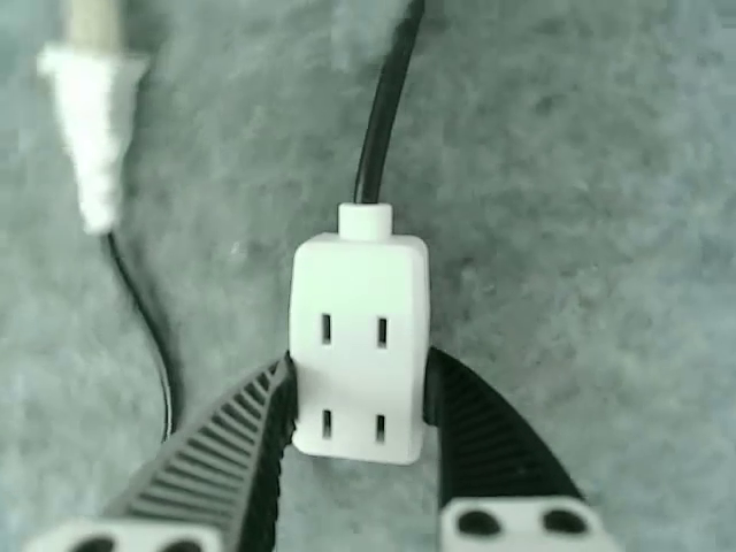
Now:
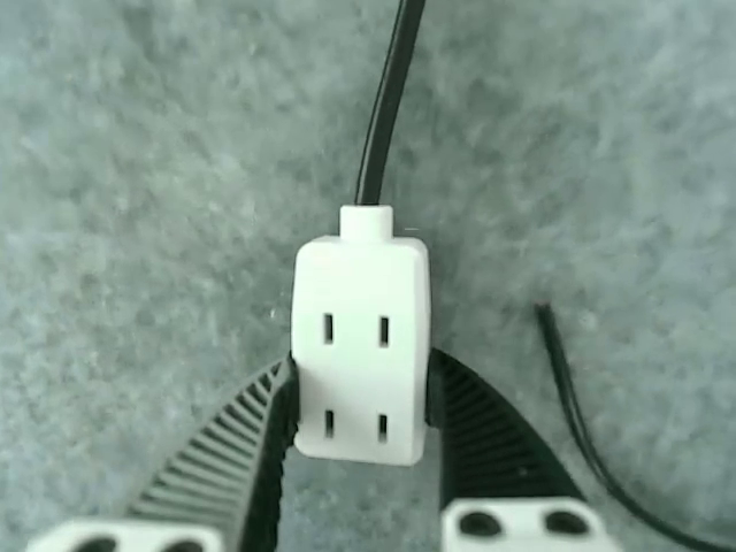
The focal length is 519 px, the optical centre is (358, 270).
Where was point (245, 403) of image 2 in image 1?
on the gripper
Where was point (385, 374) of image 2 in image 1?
moved
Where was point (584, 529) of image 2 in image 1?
on the gripper
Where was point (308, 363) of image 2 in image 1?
moved
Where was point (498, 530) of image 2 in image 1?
on the gripper
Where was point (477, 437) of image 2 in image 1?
on the gripper
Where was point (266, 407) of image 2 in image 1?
on the gripper
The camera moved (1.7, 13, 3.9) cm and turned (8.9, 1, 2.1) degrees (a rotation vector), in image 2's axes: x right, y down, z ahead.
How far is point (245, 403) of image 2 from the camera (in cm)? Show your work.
Match in image 1: it moves with the camera, so can't triangulate
Depth by eye ~ 10.3 cm
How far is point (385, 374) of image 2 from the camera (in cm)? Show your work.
Match in image 1: it moved, so can't triangulate
Depth by eye ~ 10.7 cm
